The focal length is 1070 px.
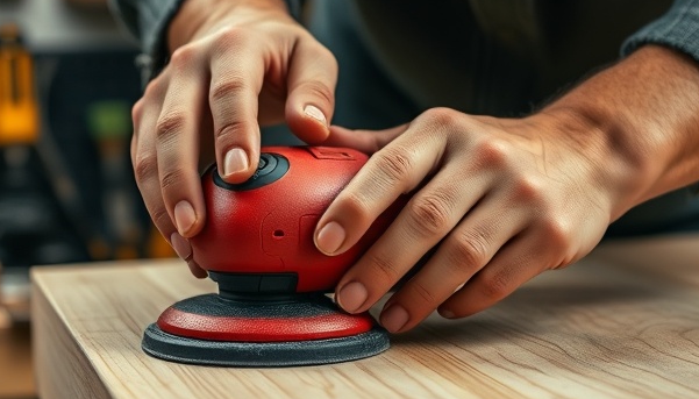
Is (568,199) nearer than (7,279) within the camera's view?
Yes

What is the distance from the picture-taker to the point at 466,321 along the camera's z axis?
2.66 ft

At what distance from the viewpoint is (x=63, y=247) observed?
2.14m

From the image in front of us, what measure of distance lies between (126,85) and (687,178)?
182 centimetres

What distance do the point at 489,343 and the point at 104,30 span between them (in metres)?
2.00

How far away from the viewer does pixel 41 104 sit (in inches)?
94.0

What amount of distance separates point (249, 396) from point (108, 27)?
2.09 m

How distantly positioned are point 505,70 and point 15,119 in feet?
4.34

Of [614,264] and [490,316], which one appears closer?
[490,316]

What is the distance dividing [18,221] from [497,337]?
1528 mm

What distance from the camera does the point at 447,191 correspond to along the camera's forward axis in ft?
2.32

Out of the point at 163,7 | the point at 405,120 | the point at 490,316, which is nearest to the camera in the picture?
the point at 490,316

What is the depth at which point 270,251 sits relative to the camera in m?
0.69

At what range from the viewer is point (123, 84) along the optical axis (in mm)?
2464

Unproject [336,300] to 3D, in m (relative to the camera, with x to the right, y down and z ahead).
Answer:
(-0.01, 0.07, 0.73)

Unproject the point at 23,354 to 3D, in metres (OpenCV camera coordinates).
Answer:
(-0.43, 0.20, 1.39)

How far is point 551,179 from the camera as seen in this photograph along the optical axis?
2.40 ft

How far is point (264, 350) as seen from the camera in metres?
0.67

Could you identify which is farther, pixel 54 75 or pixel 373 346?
pixel 54 75

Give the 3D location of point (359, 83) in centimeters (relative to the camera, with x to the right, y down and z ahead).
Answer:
(1, -16, 146)

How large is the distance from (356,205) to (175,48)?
0.43m

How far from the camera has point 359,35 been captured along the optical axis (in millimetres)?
1452

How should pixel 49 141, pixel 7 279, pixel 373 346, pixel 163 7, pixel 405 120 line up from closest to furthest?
pixel 373 346, pixel 163 7, pixel 405 120, pixel 7 279, pixel 49 141
